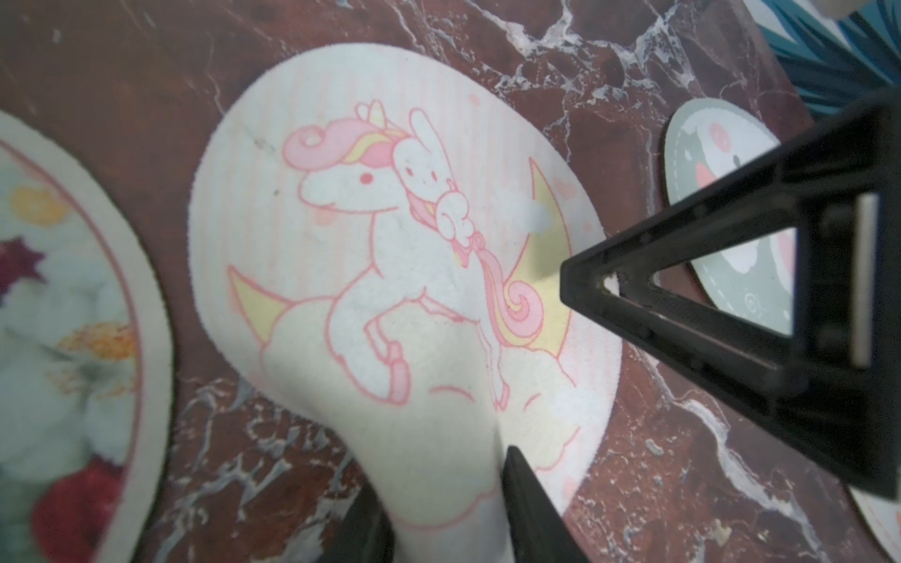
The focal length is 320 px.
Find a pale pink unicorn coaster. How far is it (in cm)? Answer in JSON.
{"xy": [392, 214], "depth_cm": 9.8}
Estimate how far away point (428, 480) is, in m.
0.075
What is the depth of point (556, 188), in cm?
14.9
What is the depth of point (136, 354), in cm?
8.3
